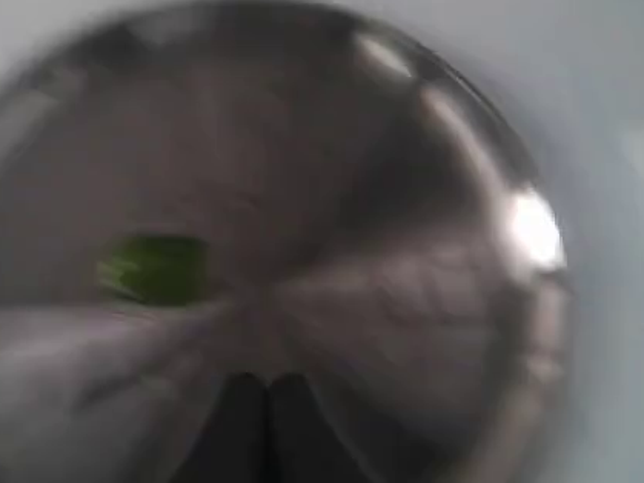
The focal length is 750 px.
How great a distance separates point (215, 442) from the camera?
9.2cm

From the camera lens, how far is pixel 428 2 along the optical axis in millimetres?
376

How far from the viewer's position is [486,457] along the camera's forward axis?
308mm

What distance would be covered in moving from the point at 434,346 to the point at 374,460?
0.05m

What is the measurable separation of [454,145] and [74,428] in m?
0.20

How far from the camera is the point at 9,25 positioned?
0.31 metres

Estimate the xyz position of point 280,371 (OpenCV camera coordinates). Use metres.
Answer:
(-0.016, 0.051, 0.297)

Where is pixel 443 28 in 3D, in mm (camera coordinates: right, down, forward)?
(59, -104, 375)

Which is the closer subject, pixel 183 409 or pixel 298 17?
pixel 183 409

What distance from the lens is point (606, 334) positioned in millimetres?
356

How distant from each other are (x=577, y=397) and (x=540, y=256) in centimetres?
6.3

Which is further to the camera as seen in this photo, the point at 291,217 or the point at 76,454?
the point at 291,217

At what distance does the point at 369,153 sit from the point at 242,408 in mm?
248

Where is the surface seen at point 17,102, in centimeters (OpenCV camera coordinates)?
(-12.0, -5.5, 29.0)

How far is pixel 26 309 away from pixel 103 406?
0.04 meters

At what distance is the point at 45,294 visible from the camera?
0.902ft

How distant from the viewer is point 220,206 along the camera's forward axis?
0.31 meters

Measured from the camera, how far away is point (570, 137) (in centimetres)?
38.2

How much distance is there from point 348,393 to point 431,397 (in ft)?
0.12

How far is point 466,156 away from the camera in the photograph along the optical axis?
1.156 feet

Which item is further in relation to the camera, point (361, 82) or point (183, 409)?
point (361, 82)
